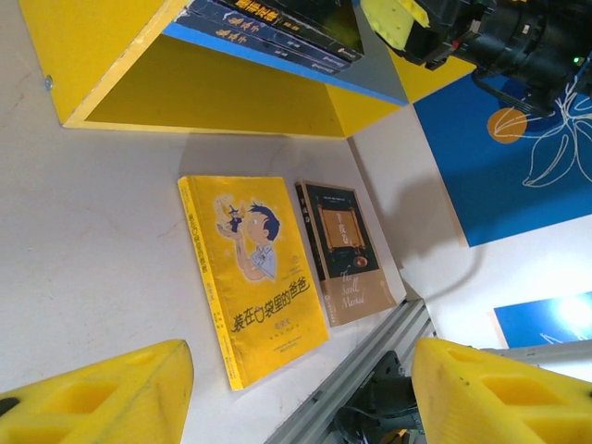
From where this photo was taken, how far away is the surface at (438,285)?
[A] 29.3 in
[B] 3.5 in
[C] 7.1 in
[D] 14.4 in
A
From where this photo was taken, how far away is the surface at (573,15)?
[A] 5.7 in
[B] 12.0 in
B
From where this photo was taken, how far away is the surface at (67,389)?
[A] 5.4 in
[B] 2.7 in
B
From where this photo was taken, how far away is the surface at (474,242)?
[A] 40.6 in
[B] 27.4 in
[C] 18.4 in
B
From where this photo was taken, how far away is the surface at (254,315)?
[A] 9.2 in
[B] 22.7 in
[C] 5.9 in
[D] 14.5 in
D
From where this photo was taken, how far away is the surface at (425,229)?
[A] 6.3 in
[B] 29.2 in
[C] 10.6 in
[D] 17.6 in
B
